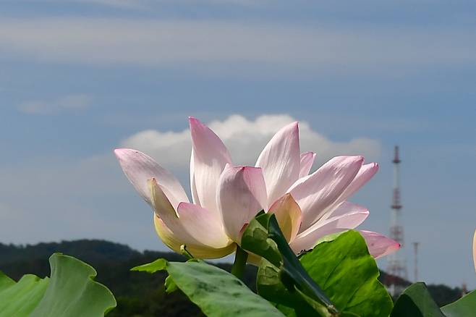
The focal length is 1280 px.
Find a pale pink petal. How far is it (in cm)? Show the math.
Pixel: (206, 164)
Endpoints: (204, 124), (210, 210)
Apparent span = sqrt((210 - 204)^2 + (210 - 124)^2) = 86 px
Physical span ≈ 6.7 cm
Depth = focal length * physical span / apparent span = 1280 * 6.7 / 86 = 99.7 cm
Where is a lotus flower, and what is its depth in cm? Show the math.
Pixel: (252, 195)
Endpoints: (134, 187), (397, 243)
Apparent span = sqrt((397 - 134)^2 + (243 - 187)^2) = 269 px
Physical span ≈ 20.7 cm
Depth = focal length * physical span / apparent span = 1280 * 20.7 / 269 = 98.5 cm
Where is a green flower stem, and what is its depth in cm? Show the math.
Pixel: (239, 263)
Endpoints: (237, 277), (241, 248)
Apparent span = sqrt((241 - 237)^2 + (277 - 248)^2) = 29 px
Physical span ≈ 2.2 cm
Depth = focal length * physical span / apparent span = 1280 * 2.2 / 29 = 97.1 cm
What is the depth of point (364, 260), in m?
0.86
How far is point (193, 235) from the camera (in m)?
0.99
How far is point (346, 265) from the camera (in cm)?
85.7
